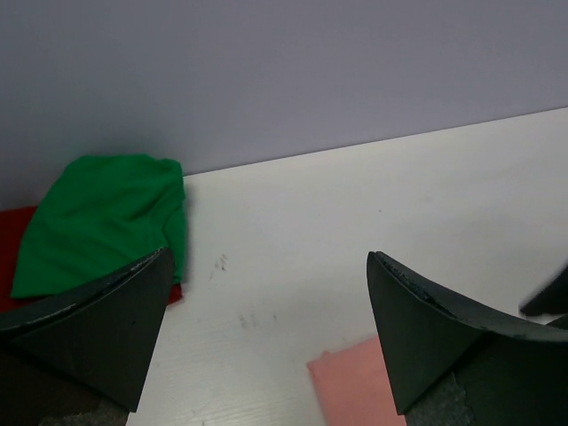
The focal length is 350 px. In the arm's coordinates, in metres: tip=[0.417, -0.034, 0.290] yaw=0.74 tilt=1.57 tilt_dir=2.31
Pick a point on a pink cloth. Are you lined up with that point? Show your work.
Pink cloth: at (350, 377)
Going straight down, the gripper lands at: (277, 399)
Error right in the image ~ 0.078 m
Error up in the image ~ 0.022 m
Image right, in the arm's axes = (cos(yaw), sin(yaw)) = (cos(0.74), sin(0.74)) = (0.738, 0.674)
Image up, in the arm's axes = (-sin(yaw), cos(yaw)) = (-0.674, 0.738)
Move = error right * image right + error up * image up = 0.078 * (0.738, 0.674) + 0.022 * (-0.674, 0.738) = (0.043, 0.069) m
Goal = tip + move = (0.417, -0.034) + (0.043, 0.069) = (0.460, 0.035) m
Distance to move = sqrt(0.043**2 + 0.069**2) = 0.081 m
Lined up (within 0.02 m)? 0.081 >= 0.02, so no
